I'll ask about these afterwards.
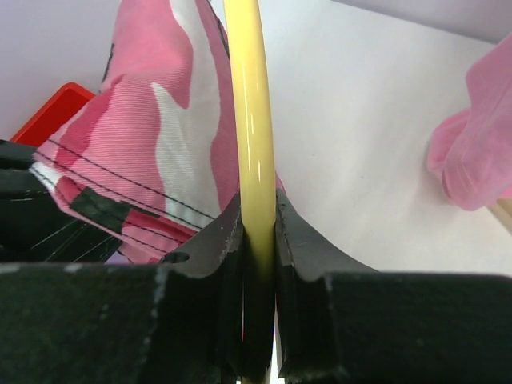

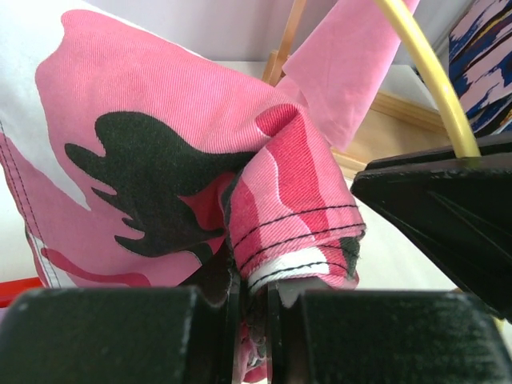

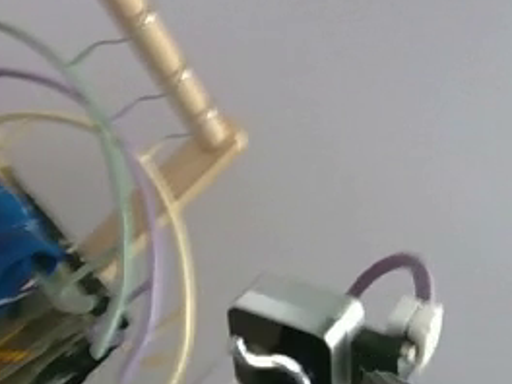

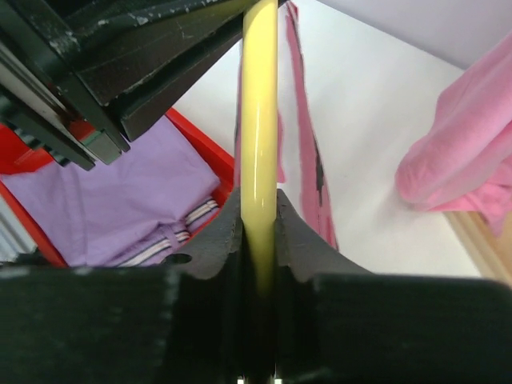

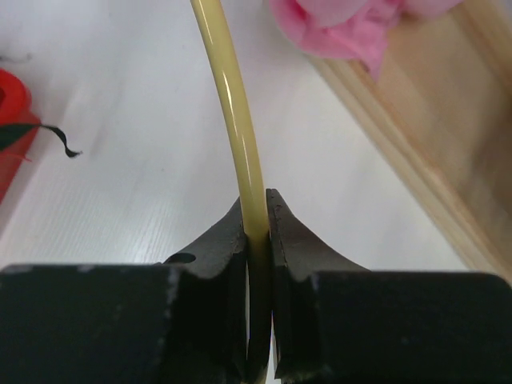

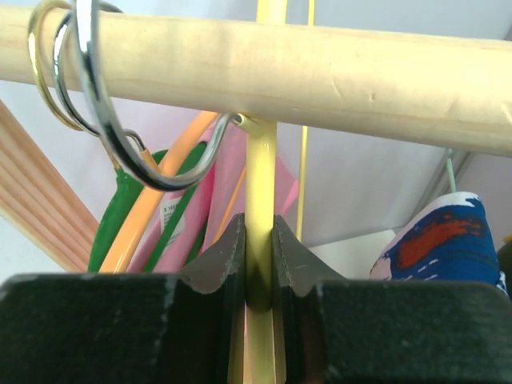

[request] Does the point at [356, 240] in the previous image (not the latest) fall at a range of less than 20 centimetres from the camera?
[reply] No
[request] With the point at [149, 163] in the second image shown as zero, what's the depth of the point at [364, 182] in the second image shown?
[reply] 4.1 centimetres
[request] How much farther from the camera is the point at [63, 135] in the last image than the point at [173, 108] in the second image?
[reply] 26.4 centimetres
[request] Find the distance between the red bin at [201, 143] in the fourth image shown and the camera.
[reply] 50.2 centimetres
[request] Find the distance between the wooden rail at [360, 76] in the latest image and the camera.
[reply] 8.8 centimetres
